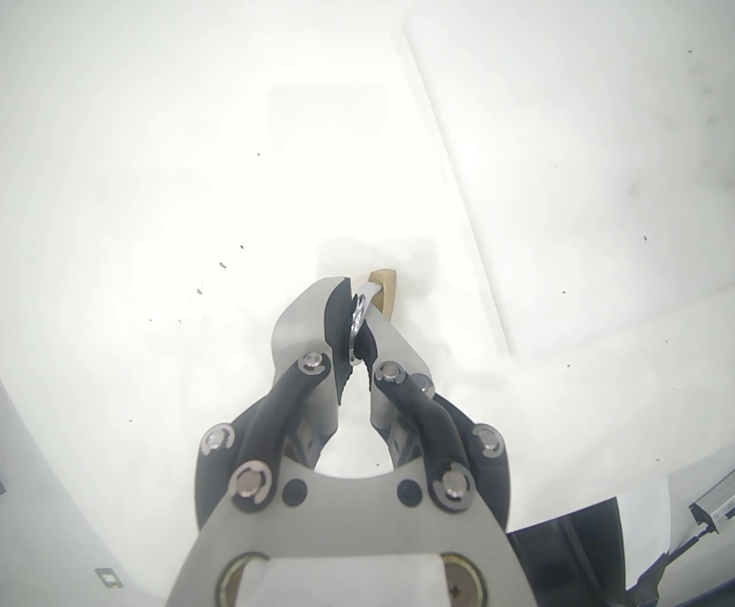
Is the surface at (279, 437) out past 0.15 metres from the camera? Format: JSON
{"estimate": false}
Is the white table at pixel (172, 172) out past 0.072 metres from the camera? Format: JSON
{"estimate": true}
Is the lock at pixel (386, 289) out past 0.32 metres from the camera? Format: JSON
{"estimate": false}
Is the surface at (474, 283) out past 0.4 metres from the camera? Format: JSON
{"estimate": false}
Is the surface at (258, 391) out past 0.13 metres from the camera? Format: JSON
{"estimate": true}
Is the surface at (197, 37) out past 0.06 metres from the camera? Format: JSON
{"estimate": true}
